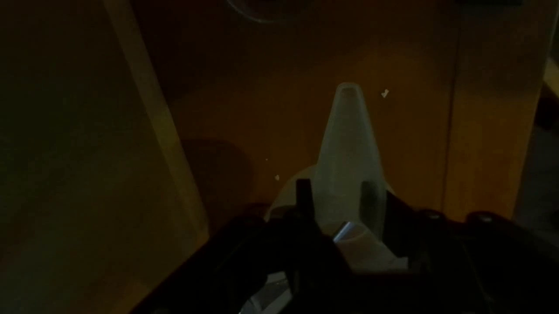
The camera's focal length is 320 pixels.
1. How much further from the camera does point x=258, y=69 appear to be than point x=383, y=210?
about 198 millimetres
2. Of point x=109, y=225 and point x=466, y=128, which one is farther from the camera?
point x=466, y=128
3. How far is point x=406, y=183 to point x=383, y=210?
about 273 millimetres
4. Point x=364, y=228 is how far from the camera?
about 158 millimetres
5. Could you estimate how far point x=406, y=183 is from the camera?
about 394 millimetres
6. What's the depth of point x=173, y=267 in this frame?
about 364 millimetres
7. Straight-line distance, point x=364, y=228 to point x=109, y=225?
about 221 millimetres
